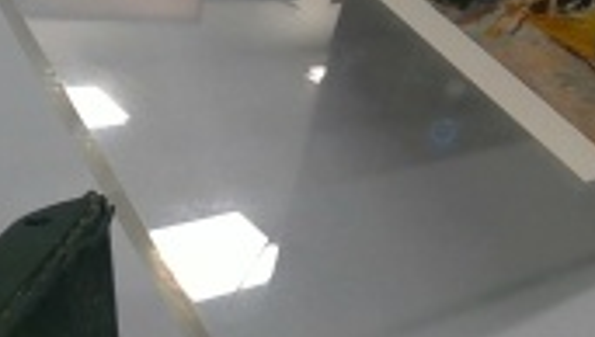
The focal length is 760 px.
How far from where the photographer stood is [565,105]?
0.156m

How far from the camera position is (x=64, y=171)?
0.155 m

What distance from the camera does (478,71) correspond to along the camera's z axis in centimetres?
15.7

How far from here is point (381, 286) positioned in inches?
6.70

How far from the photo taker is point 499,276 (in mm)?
188

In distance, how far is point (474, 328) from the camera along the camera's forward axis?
17.5cm

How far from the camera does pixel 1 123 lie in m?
0.156

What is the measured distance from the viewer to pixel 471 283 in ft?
0.601

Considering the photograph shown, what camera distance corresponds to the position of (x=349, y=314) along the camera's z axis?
163 millimetres
